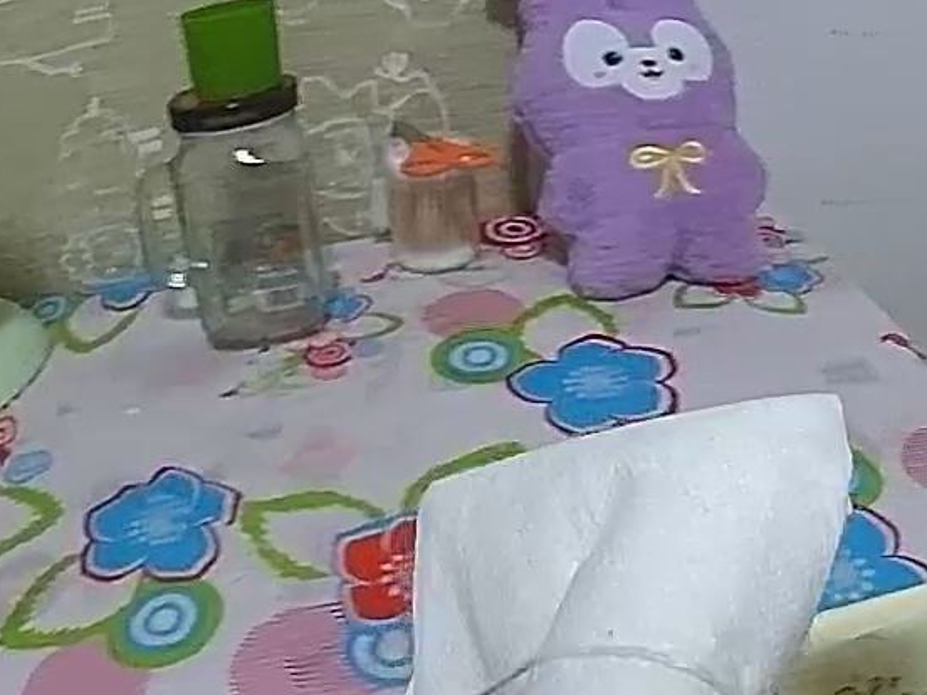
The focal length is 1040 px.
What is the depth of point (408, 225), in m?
0.620
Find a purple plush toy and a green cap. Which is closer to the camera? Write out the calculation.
Purple plush toy: at (625, 74), depth ≈ 57.2 cm
Green cap: at (234, 59), depth ≈ 47.6 cm
Depths: 47.6 < 57.2
Closer to the camera: green cap
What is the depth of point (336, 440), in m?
0.480
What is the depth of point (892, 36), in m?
0.704
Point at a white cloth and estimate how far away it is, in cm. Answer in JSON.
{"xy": [625, 590], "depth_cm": 11.0}
